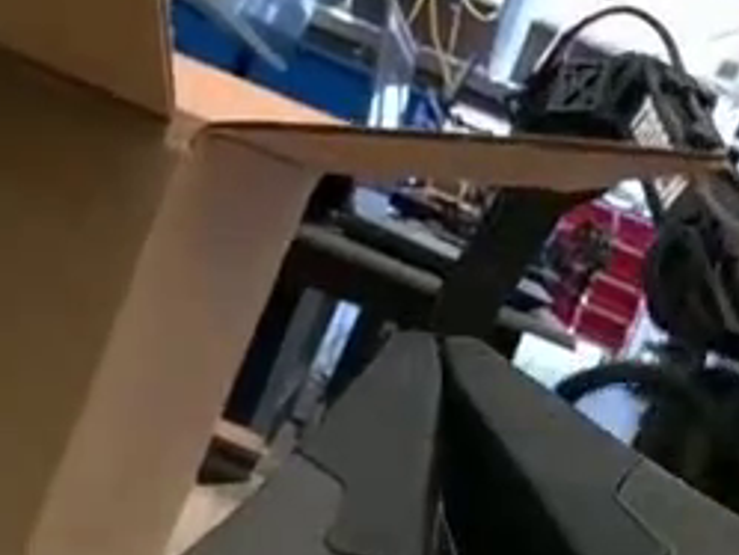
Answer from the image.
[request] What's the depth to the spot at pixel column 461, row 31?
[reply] Around 189.4 in.
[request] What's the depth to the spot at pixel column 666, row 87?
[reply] Around 19.9 in.
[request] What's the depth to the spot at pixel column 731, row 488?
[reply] Around 14.5 in.
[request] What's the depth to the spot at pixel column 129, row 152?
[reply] Around 9.4 in.
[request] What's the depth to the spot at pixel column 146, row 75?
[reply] Around 8.7 in.
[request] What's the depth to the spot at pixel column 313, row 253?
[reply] Around 48.5 in.
